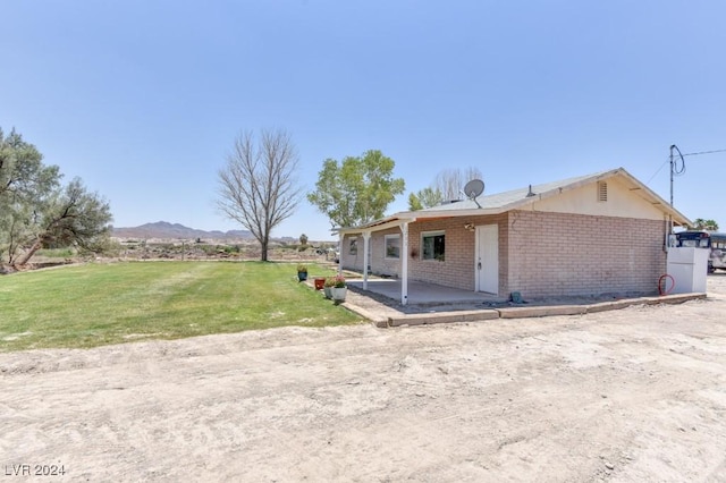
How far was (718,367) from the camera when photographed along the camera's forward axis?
15.5 ft

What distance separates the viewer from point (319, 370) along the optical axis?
14.4ft

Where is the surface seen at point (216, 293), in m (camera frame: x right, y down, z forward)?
(-4.19, 1.47, 10.34)

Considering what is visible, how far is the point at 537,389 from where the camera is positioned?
3.88m

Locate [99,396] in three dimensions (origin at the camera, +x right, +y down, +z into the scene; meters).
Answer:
(-2.56, 1.50, 3.51)

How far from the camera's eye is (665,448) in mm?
2738

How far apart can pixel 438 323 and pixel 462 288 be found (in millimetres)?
5122

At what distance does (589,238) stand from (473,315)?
5.66 metres

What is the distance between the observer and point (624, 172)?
414 inches

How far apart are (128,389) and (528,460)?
373 cm

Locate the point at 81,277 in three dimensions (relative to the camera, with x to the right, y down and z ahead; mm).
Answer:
(-10742, 1362, 13797)

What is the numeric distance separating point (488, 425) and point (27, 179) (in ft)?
88.5

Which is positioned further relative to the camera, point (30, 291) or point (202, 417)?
point (30, 291)

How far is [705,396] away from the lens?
12.4 feet

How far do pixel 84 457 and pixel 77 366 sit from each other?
7.89 feet

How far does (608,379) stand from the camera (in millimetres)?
4230

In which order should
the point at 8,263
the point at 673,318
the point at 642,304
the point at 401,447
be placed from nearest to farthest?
the point at 401,447, the point at 673,318, the point at 642,304, the point at 8,263

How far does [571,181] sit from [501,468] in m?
10.3

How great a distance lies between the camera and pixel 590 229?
1070 centimetres

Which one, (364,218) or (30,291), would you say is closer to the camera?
(30,291)

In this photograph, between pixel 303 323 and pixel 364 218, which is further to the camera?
pixel 364 218

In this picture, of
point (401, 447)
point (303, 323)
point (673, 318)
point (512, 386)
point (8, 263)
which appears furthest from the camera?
point (8, 263)

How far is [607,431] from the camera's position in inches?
118
